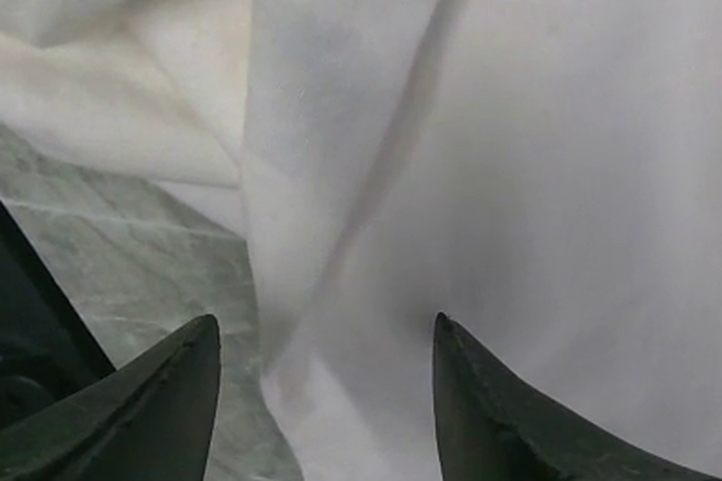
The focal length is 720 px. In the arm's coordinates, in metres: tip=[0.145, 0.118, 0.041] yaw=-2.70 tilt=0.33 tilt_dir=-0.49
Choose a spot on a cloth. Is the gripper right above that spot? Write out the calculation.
Cloth: at (505, 71)
Where the gripper would land: (338, 290)
Offset right in the picture ~ 0.031 m
Offset up in the picture ~ 0.052 m
Picture right, in the arm's axes = (cos(yaw), sin(yaw)) = (cos(-2.70), sin(-2.70)) = (-0.904, -0.427)
Picture up, in the arm's axes = (-sin(yaw), cos(yaw)) = (0.427, -0.904)
Move = offset right * picture right + offset up * picture up = 0.031 * (-0.904, -0.427) + 0.052 * (0.427, -0.904) = (-0.006, -0.060) m
Goal = tip + move = (0.145, 0.118) + (-0.006, -0.060) = (0.139, 0.058) m
Distance to move = sqrt((-0.006)**2 + (-0.060)**2) = 0.060 m
Lined up (within 0.02 m)? 0.060 >= 0.02, so no
